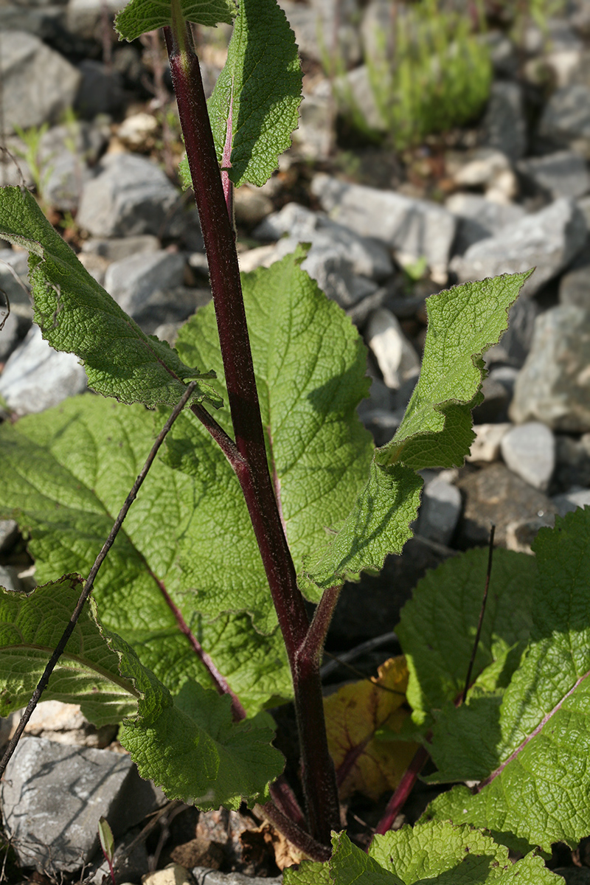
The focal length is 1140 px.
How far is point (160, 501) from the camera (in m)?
0.511
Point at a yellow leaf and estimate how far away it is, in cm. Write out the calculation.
Location: (361, 729)
Edges: (359, 791), (386, 662)
Apparent size = sqrt((386 - 359)^2 + (791 - 662)^2) = 132 px
True size: about 5.9 cm
Distance from the camera = focal length * true size / apparent size = 1140 * 5.9 / 132 = 51.0 cm
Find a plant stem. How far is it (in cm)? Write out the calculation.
Location: (251, 428)
Edges: (177, 0), (325, 842)
Apparent size = sqrt((325 - 177)^2 + (842 - 0)^2) = 855 px
True size: about 31.3 cm
Distance from the camera = focal length * true size / apparent size = 1140 * 31.3 / 855 = 41.7 cm
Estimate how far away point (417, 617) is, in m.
0.499
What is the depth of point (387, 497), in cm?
38.5
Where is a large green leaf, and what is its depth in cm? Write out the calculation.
Location: (293, 434)
Edges: (235, 610), (302, 251)
Apparent size = sqrt((302 - 235)^2 + (610 - 251)^2) = 365 px
True size: about 15.6 cm
Distance from the camera = focal length * true size / apparent size = 1140 * 15.6 / 365 = 48.7 cm
